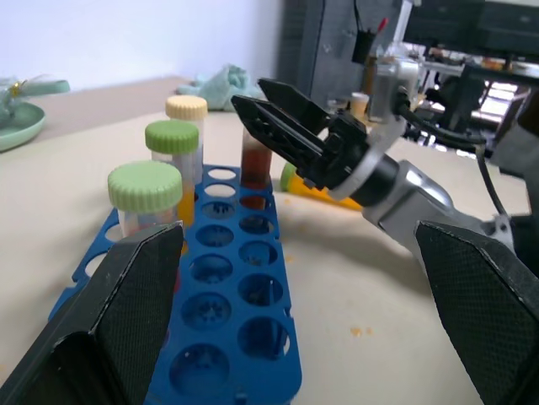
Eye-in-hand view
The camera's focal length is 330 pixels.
Is the green cap located at 143,187's width bigger than 2 cm?
[A] Yes [B] No
Answer: A
Which is nearer to us in this shot, the green cap located at 143,187 or the yellow tube located at 292,185?
[A] the green cap [B] the yellow tube
Answer: A
